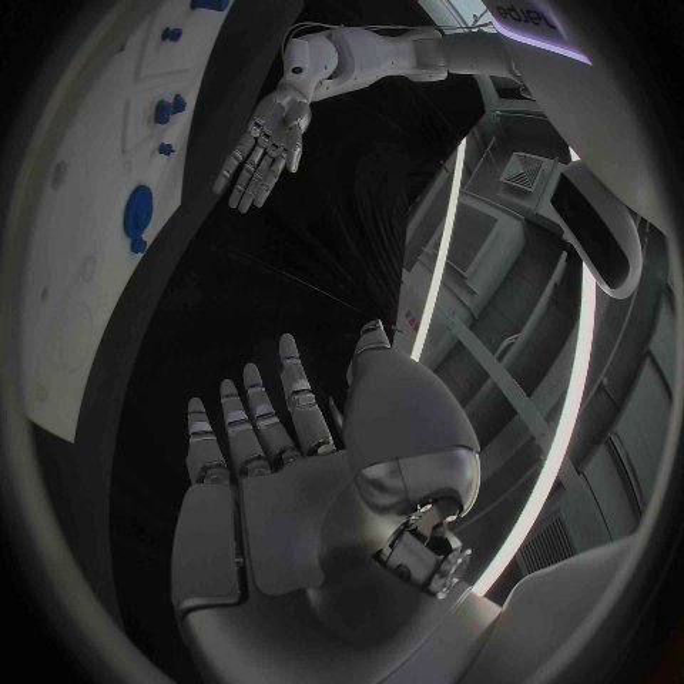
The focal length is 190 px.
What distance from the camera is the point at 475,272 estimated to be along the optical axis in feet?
6.165

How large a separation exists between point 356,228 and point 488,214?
6.609 feet

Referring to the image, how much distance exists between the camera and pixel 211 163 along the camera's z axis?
14.05 inches

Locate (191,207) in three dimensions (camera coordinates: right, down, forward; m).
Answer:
(-0.372, -0.273, 0.362)

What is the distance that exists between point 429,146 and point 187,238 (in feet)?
5.014

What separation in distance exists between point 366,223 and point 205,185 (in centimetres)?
91.8

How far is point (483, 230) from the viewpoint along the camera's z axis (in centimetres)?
176.3

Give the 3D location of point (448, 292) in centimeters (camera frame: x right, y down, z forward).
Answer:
(133.8, -46.2, 206.7)

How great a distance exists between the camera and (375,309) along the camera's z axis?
118.6 cm

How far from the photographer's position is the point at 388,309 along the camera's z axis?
123.8 centimetres

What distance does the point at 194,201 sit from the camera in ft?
1.192

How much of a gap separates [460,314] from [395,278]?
48.90 inches

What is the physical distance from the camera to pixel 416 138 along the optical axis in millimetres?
976

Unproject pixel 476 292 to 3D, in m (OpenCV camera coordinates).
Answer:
(1.602, -0.440, 1.843)

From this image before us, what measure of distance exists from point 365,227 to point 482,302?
5.535 ft

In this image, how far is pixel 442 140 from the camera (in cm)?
97.7

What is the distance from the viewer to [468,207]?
6.345ft

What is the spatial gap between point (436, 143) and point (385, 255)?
0.822 metres
